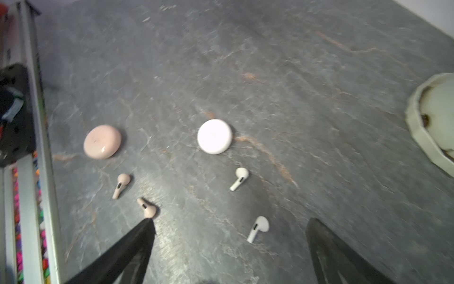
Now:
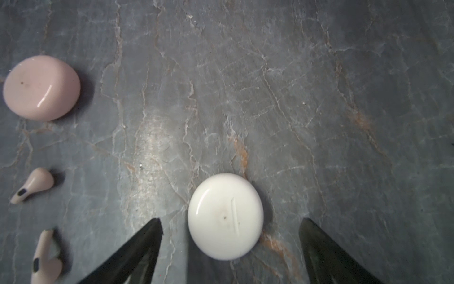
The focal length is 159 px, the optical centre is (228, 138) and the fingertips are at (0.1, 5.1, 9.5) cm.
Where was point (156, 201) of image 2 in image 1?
[183, 155]
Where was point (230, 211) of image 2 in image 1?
[214, 132]
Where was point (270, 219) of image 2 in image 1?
[235, 131]
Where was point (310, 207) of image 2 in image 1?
[248, 117]
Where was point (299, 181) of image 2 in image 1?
[238, 111]
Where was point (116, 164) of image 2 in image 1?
[156, 153]
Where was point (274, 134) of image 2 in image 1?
[219, 100]
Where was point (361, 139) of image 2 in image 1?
[254, 82]
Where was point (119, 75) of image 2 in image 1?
[135, 118]
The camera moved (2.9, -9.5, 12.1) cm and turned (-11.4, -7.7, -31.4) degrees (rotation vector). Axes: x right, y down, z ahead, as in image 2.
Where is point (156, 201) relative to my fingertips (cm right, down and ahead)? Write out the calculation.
In image 1: (183, 155)
Lens distortion: small
With the camera's turn undone = (183, 155) rotated by (11.4, 7.7, 31.4) degrees = (210, 105)
Disparity in y = 105 - 201 = -96 px
Pixels from centre = 105 - 138 = -33 px
Depth = (focal length × move down - pixels from centre × move ahead) / disparity = (159 × (-9.5) - (-33) × 12.1) / (-96) = (-1510.5 - (-399.3)) / (-96) = -1111.2 / (-96) = 11.6 cm
Right of the camera ≈ -5.2 cm
Down from the camera ≈ 4.3 cm
Offset = (right, down, depth) - fingertips = (-5.2, 4.3, 11.6) - (0.1, 5.1, 9.5) = (-5.3, -0.8, 2.1) cm
If I closed now, would that point be between the fingertips? no
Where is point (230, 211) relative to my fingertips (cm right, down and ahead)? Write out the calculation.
In image 1: (214, 132)
Lens distortion: small
With the camera's turn undone = (214, 132) rotated by (11.4, 7.7, 31.4) degrees = (248, 100)
Disparity in y = 100 - 211 = -111 px
Pixels from centre = 100 - 138 = -38 px
Depth = (focal length × move down - pixels from centre × move ahead) / disparity = (159 × (-9.5) - (-38) × 12.1) / (-111) = (-1510.5 - (-459.8)) / (-111) = -1050.7 / (-111) = 9.5 cm
Right of the camera ≈ 0.1 cm
Down from the camera ≈ 4.0 cm
Offset = (right, down, depth) - fingertips = (0.1, 4.0, 9.5) - (0.1, 5.1, 9.5) = (0.0, -1.1, 0.0) cm
If I closed now, would that point be between the fingertips? yes
